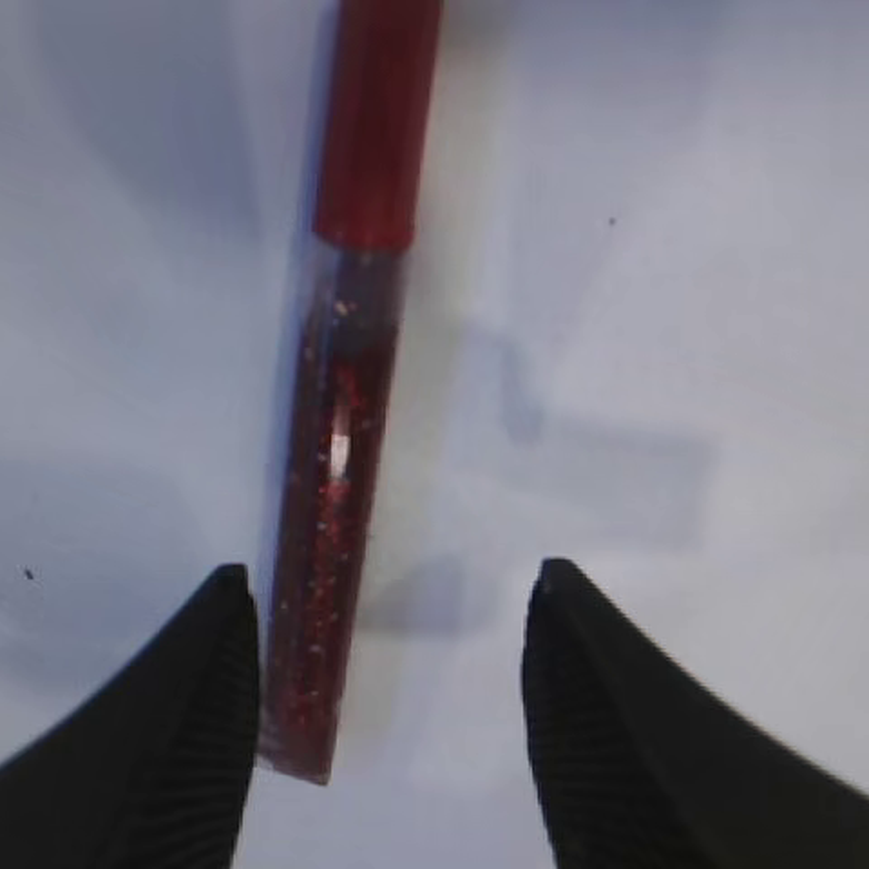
> where's the red glitter glue tube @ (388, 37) from the tool tip, lateral vertical and depth
(a) right by 0.1 cm, then down by 6.8 cm, then forward by 1.8 cm (b) right by 0.1 cm, then up by 6.8 cm, then forward by 1.8 cm
b
